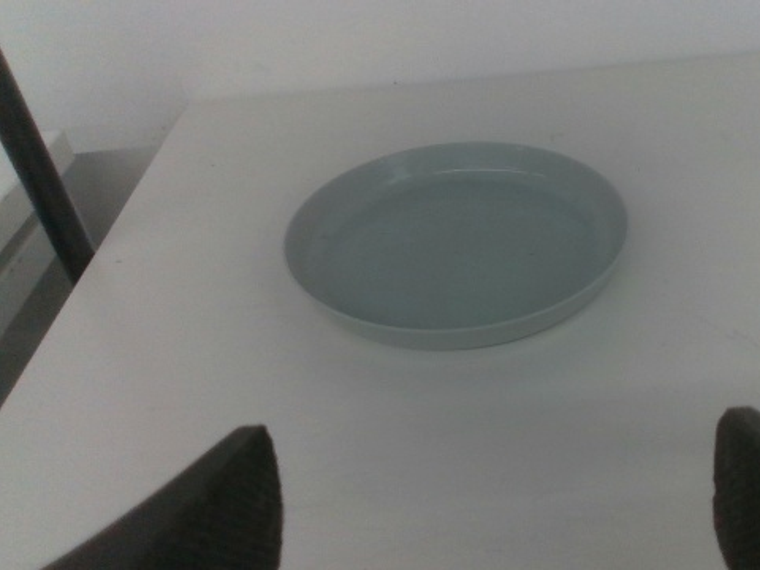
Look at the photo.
Q1. is the grey-blue bowl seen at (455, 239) on the gripper's right side
Yes or no?
A1. no

Q2. is the dark bar on the gripper's right side
Yes or no?
A2. no

Q3. gripper pushed 400 millimetres where it points... still short of the grey-blue bowl? Yes or no?
A3. no

